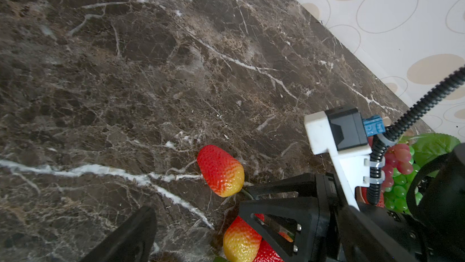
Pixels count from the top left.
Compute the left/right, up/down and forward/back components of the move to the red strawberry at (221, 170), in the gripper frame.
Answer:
Left 0.025 m, down 0.057 m, forward 0.093 m.
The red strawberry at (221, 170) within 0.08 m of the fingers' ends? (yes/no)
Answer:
No.
